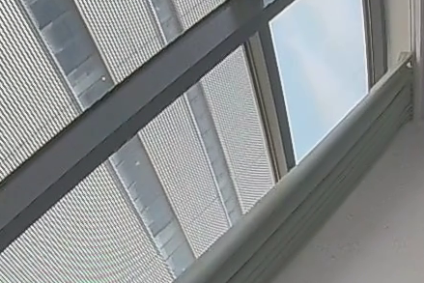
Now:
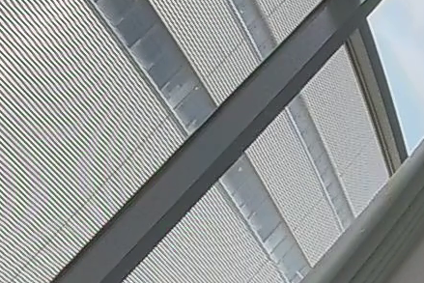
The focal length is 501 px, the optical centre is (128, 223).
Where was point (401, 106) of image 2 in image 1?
[293, 114]
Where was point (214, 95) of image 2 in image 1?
[114, 79]
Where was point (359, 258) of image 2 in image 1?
[237, 261]
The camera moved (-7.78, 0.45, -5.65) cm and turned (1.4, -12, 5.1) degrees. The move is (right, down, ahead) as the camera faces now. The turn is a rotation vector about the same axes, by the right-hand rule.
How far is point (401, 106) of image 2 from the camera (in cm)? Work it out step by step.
Match in image 1: (293, 114)
Lens distortion: too large to triangulate
Depth ≈ 204.3 cm
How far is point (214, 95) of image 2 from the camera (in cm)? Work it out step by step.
Match in image 1: (114, 79)
Lens distortion: small
With the camera's turn undone = (114, 79) rotated by (-1.4, 12, -5.1) degrees = (207, 87)
Disparity in y = 87 - 95 = -8 px, too small to triangulate
Depth ≈ 159.7 cm
